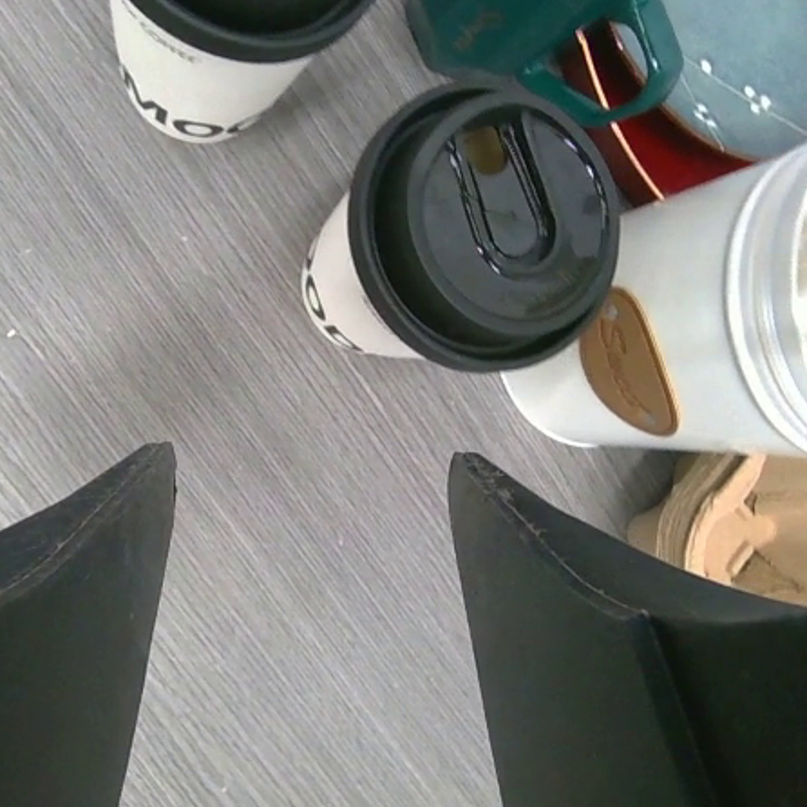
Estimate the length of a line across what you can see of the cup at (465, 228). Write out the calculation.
Actual span ~ 7.9 cm
Opposite edges: (441, 365), (491, 87)
Apparent span = sqrt((491 - 441)**2 + (365 - 87)**2) = 282 px
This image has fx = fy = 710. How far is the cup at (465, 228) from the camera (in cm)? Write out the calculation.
Depth = focal length * actual span / apparent span = 710 * 7.9 / 282 = 19.9 cm
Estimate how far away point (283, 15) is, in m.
0.193
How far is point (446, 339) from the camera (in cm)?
21.2
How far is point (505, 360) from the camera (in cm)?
21.3
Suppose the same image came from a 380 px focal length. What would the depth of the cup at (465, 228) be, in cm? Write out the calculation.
Depth = focal length * actual span / apparent span = 380 * 7.9 / 282 = 10.6 cm
